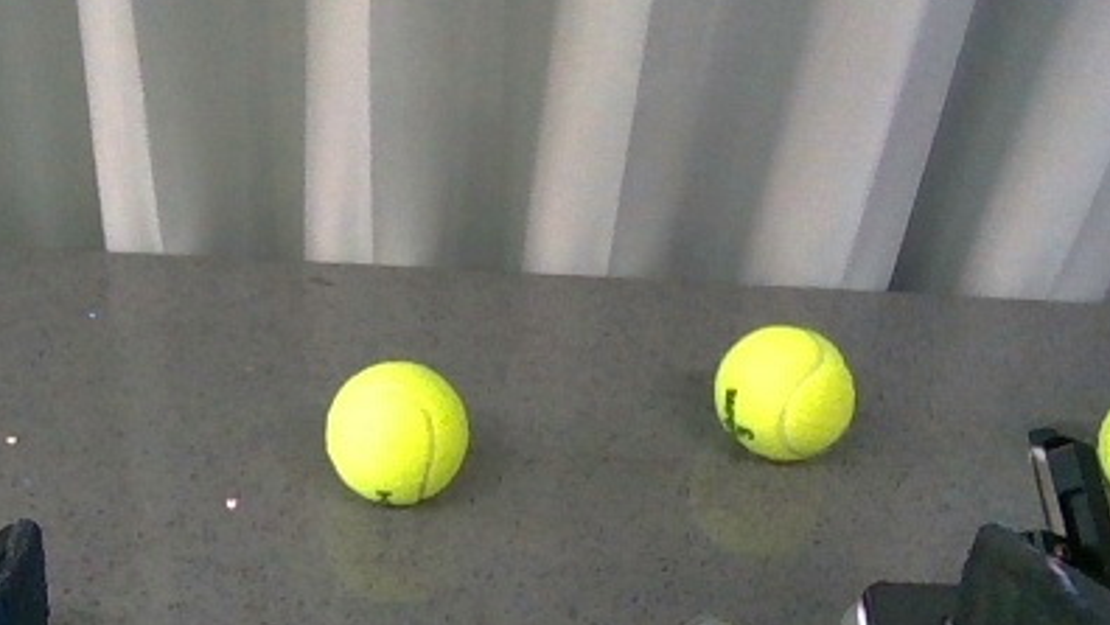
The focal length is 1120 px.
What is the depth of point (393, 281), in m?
0.730
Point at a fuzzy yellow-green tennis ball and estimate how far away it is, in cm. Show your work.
Position in the image: (396, 430)
Edge pixels: (396, 362), (396, 503)
Size in pixels = 503 - 362 = 141 px
True size ≈ 6.5 cm
Depth = focal length × true size / size in pixels = 1120 × 6.5 / 141 = 51.6 cm
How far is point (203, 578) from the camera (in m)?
0.488
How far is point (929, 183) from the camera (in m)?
0.731
